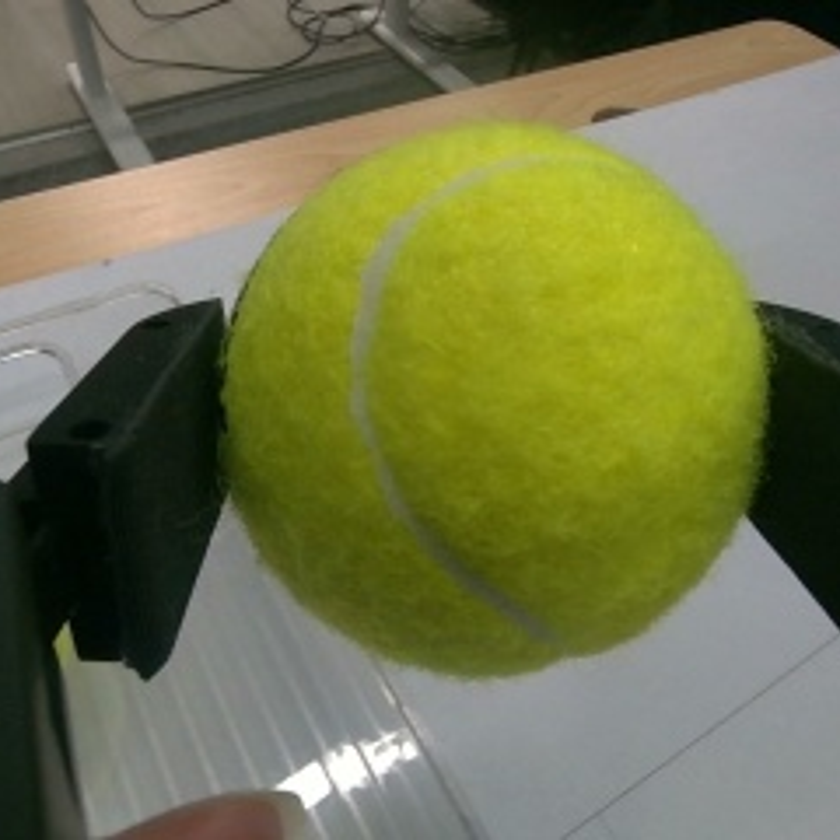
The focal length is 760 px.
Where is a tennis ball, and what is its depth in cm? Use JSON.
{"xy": [495, 351], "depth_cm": 7.9}
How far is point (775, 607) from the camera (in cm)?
26.2
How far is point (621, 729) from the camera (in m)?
0.230
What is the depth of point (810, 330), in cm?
9.9
